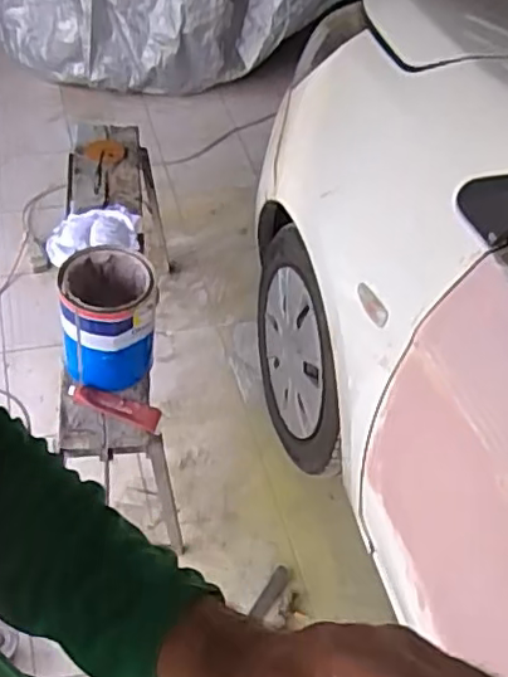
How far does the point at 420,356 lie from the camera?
3.512ft

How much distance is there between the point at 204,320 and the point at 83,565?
1938mm

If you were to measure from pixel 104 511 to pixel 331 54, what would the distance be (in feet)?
4.298

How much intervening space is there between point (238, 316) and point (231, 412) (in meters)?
0.393

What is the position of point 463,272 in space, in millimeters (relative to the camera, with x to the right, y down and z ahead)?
(263, -78, 985)

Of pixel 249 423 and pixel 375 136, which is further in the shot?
pixel 249 423

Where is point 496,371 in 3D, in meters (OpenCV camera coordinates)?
(0.294, 0.049, 0.936)

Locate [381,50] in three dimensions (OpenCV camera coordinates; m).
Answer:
(0.206, -0.481, 1.330)

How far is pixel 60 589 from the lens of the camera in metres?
0.332

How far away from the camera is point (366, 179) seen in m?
1.329

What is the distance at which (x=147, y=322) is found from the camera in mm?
1248

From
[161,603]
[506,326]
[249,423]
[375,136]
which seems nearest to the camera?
[161,603]

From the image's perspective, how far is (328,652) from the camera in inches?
9.26

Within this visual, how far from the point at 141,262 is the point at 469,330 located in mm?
573

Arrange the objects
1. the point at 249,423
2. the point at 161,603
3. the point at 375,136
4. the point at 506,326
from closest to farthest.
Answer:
the point at 161,603
the point at 506,326
the point at 375,136
the point at 249,423

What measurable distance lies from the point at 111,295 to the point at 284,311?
574mm

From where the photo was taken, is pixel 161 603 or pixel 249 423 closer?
pixel 161 603

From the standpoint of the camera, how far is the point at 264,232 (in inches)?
74.21

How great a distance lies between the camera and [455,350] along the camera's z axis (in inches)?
39.48

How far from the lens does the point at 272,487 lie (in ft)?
5.724

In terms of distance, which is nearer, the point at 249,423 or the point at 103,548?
the point at 103,548

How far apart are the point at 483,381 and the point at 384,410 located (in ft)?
0.859

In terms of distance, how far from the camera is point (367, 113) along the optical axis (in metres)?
1.340
